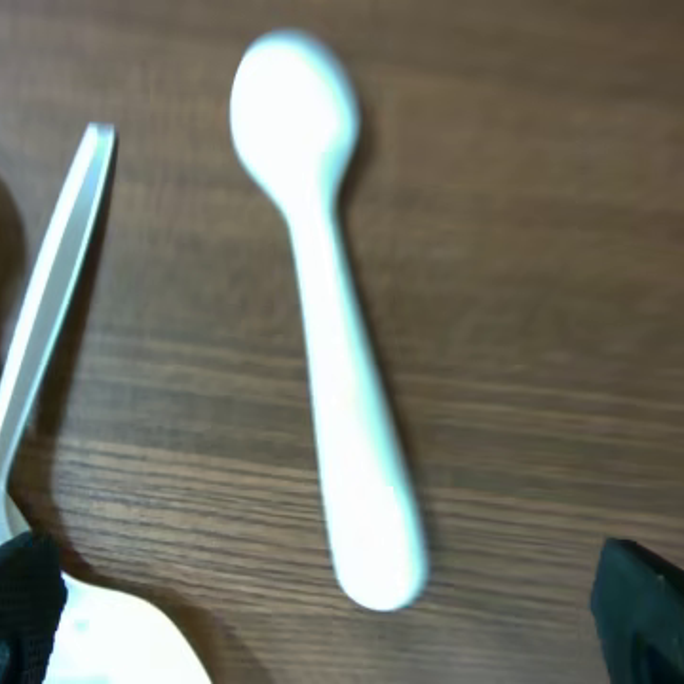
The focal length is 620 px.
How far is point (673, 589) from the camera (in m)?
0.07
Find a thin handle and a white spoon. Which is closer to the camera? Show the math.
Thin handle: pixel (373, 519), depth: about 15.9 cm
White spoon: pixel (291, 92), depth: about 18.0 cm
Compare the depths: 15.9 < 18.0
Closer: thin handle
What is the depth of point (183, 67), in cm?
18.4
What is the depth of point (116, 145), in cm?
17.8
